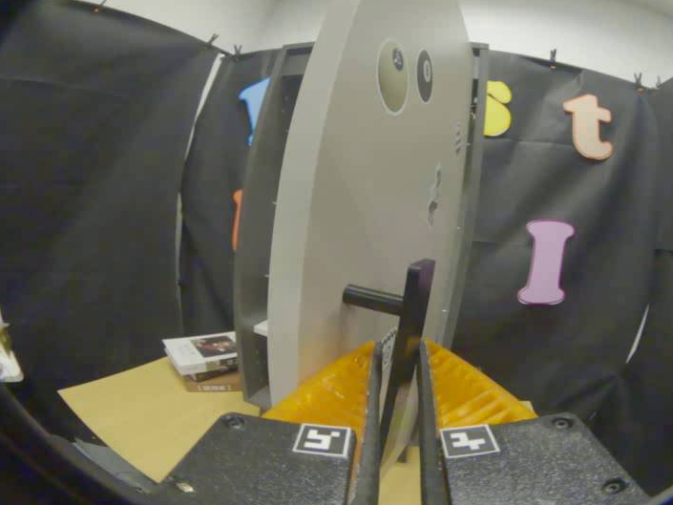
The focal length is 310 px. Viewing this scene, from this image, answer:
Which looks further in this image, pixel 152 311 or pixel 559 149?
pixel 152 311

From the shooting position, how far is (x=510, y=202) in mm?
890

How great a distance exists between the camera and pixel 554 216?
0.832 m

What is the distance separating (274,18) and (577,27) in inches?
67.47

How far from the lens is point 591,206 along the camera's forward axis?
2.527ft

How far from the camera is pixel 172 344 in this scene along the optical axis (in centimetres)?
84.1

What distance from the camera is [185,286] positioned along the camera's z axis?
4.286 ft

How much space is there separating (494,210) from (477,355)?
0.590 metres

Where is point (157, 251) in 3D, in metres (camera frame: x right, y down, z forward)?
(-0.780, 0.011, 1.191)

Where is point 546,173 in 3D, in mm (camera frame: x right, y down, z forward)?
(680, -295, 827)

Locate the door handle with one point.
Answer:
(410, 305)

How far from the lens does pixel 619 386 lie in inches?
26.75

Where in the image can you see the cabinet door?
(359, 190)

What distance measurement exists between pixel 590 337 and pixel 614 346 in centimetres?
12.5

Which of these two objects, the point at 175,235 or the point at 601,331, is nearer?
the point at 601,331

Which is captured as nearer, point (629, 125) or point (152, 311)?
point (629, 125)

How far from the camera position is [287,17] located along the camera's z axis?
1349mm

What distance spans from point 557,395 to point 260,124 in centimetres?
138.8

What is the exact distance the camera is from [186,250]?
4.209ft
